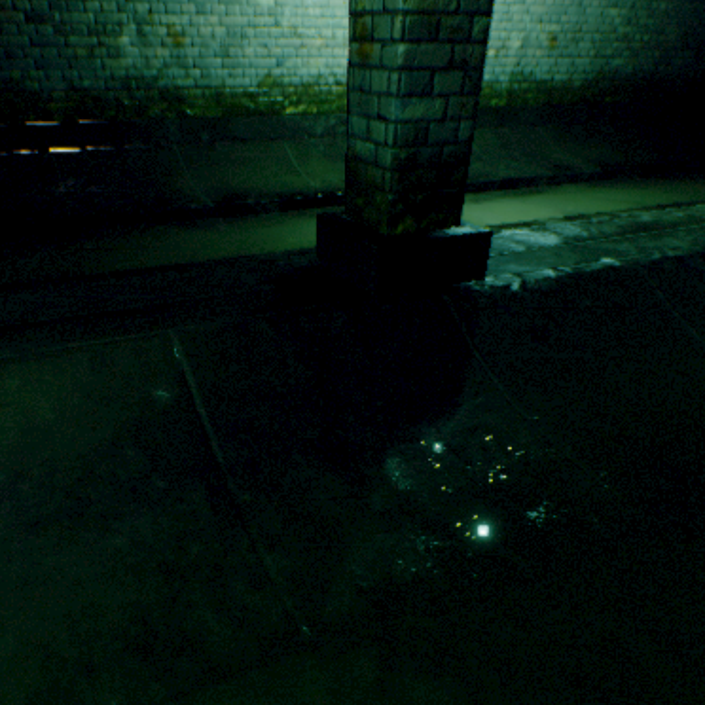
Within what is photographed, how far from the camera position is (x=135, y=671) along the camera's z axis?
1.39m

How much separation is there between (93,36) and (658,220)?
5459 millimetres

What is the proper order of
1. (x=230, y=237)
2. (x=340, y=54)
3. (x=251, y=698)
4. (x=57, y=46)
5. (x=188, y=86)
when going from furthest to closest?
1. (x=340, y=54)
2. (x=188, y=86)
3. (x=57, y=46)
4. (x=230, y=237)
5. (x=251, y=698)

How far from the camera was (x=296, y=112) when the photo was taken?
300 inches

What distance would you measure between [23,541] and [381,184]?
205 cm

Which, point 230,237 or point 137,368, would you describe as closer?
point 137,368

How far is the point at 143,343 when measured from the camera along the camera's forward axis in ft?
7.59

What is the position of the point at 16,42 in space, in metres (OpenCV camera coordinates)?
(-3.20, -2.85, 6.07)

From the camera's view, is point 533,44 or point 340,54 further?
point 533,44

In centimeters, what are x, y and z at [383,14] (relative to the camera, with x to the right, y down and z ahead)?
(11, -129, 264)

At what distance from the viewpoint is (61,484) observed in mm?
1877

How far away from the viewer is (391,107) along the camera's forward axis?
269 cm

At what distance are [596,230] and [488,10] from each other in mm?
1779

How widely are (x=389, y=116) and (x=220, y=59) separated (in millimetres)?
5037

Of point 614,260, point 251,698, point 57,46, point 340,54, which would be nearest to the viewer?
point 251,698

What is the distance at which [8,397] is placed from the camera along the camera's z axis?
2033 mm

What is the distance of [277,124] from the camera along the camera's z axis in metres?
7.45

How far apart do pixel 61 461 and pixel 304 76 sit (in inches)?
258

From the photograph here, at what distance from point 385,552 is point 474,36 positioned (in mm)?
2109

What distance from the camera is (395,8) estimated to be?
257 centimetres

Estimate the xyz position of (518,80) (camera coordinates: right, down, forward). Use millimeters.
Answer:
(2150, -3490, 8908)

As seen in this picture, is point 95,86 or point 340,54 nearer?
point 95,86

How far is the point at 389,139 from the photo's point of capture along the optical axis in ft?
8.99
